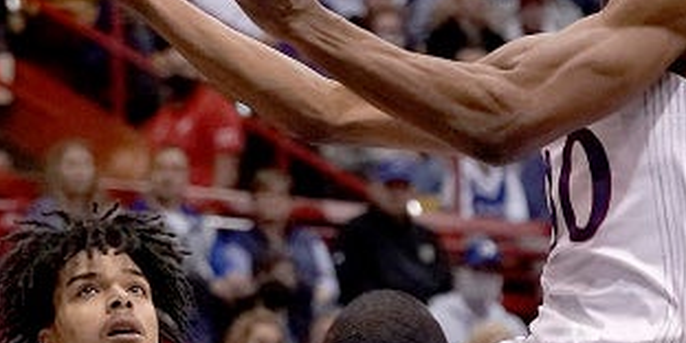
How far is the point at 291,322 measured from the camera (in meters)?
10.5

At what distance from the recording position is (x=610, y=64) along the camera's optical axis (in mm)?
4234

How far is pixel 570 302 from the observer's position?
4.38m

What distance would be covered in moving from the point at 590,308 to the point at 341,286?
663 cm

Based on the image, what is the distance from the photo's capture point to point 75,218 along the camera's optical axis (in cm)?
543

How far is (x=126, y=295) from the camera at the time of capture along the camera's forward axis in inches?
205

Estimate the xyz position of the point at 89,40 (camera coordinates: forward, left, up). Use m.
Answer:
(13.07, 1.32, 0.68)

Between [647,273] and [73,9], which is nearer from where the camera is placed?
[647,273]

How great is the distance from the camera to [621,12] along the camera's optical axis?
4292 millimetres

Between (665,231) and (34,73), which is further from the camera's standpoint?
(34,73)

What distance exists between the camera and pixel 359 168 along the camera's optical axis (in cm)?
1296

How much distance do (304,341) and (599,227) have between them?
618cm

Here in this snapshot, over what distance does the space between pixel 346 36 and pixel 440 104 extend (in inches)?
7.7

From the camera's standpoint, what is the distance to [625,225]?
4.33 m

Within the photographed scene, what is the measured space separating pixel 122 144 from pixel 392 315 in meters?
9.28

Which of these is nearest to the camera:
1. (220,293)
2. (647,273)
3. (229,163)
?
(647,273)

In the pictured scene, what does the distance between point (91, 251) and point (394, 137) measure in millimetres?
850

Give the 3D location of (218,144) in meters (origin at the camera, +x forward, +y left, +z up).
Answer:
(12.18, 0.60, 0.13)

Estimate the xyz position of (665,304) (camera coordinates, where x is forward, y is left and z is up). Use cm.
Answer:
(430, -55, -23)

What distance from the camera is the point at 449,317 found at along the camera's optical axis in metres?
11.0

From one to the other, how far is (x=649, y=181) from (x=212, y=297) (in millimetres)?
6005

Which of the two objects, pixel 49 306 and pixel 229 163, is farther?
pixel 229 163

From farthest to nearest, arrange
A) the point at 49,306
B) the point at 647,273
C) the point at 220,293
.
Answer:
the point at 220,293, the point at 49,306, the point at 647,273
